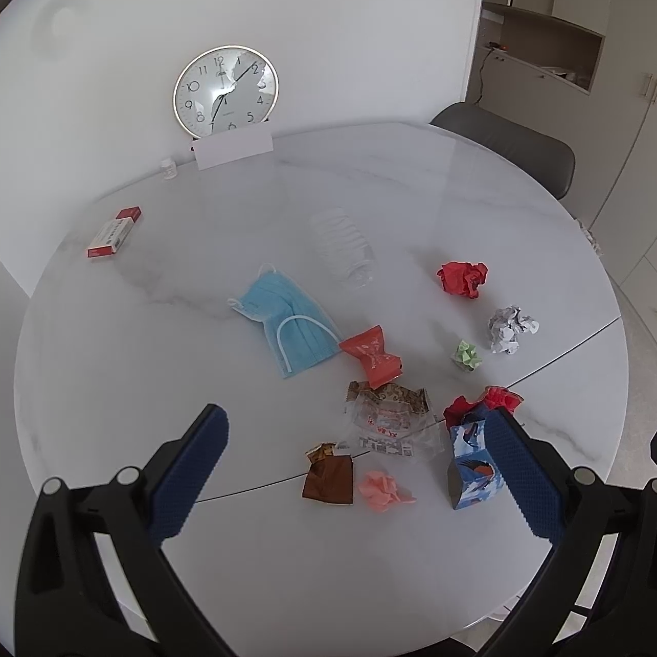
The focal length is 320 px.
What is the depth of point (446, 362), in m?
0.382
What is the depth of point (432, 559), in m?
0.255
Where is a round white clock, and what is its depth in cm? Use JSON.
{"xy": [228, 88], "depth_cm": 54.1}
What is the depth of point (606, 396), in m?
0.352
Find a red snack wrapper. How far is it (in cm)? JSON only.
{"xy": [382, 367], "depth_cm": 34.0}
